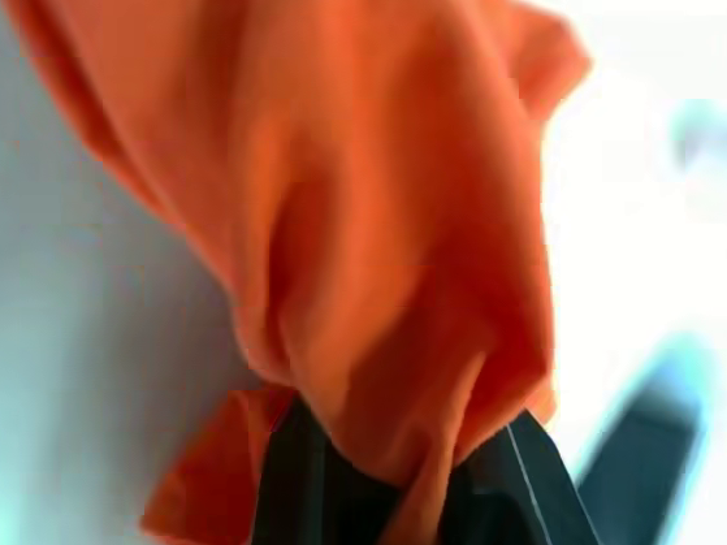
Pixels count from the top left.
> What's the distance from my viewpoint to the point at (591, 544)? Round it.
2 in
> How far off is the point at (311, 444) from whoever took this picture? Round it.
2 in
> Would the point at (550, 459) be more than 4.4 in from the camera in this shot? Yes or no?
no
